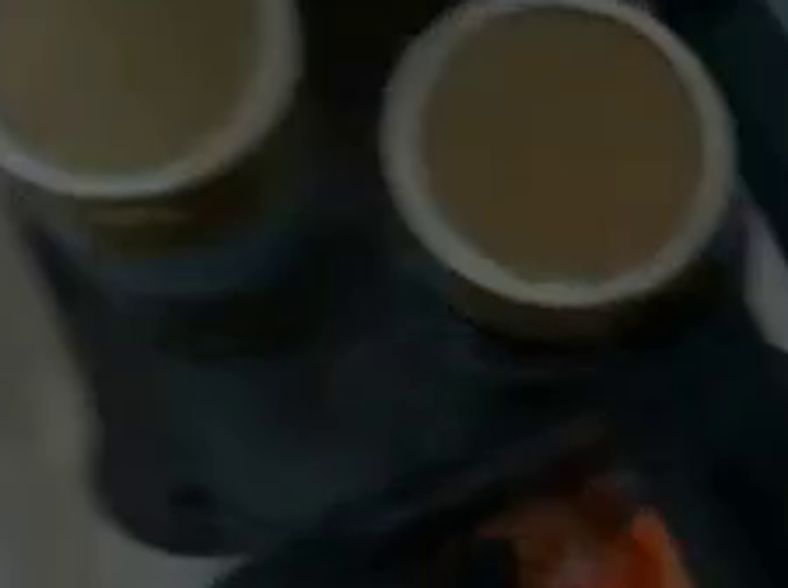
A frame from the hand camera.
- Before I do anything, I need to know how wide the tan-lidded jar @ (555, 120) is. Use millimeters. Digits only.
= 59
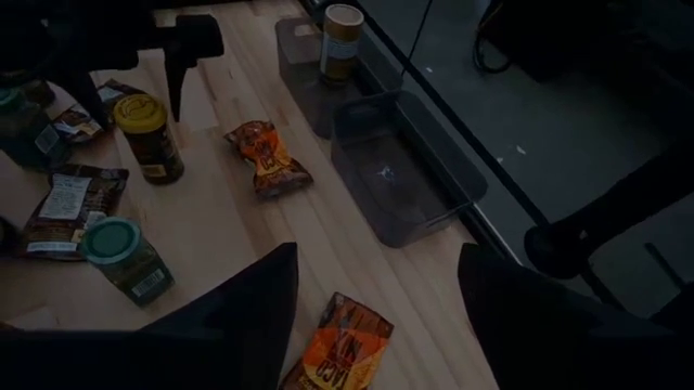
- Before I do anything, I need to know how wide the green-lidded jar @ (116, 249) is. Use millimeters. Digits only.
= 42
